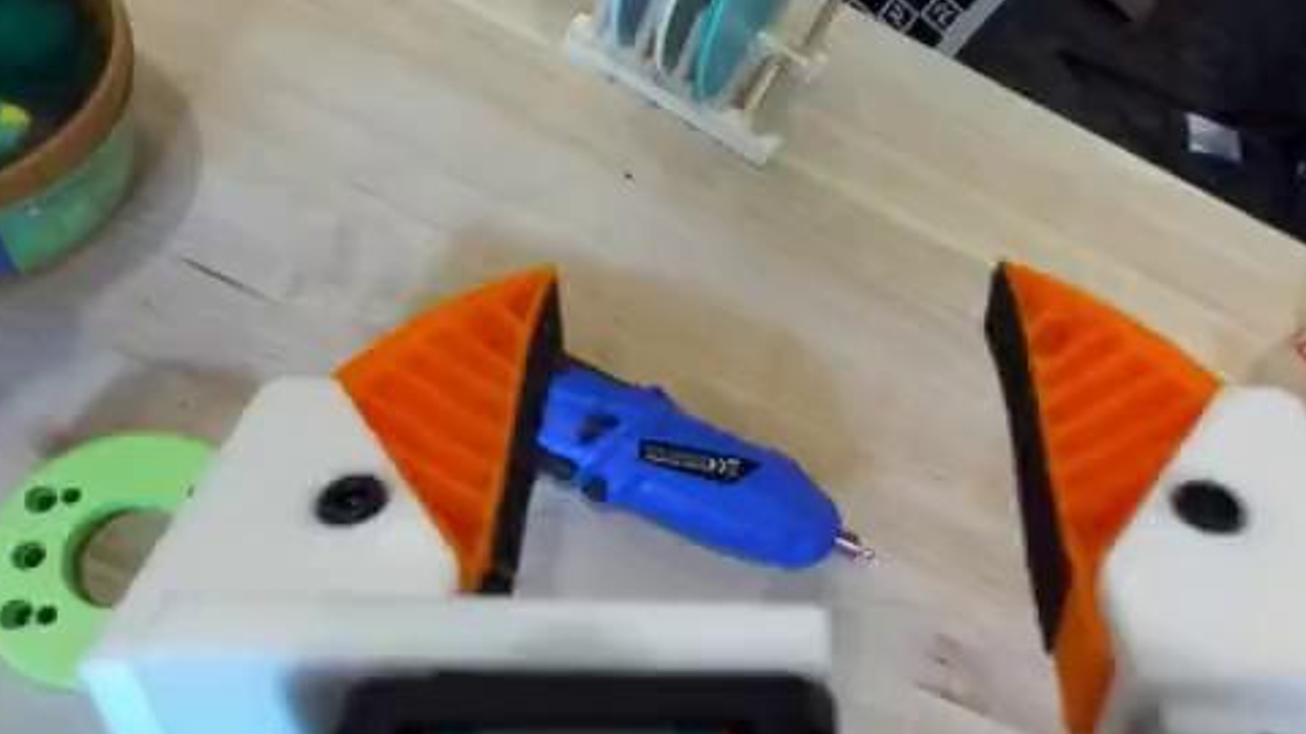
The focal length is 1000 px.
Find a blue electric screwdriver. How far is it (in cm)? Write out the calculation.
Pixel: (655, 465)
Edge pixels: (687, 537), (726, 435)
Size in the image = √((726 − 687)² + (537 − 435)²) = 109 px
Real size ≈ 4.5 cm
Depth = focal length × real size ÷ size in the image = 1000 × 4.5 ÷ 109 = 41.3 cm
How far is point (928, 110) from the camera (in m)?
0.620
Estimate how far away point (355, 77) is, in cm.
49.5
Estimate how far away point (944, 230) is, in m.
0.582
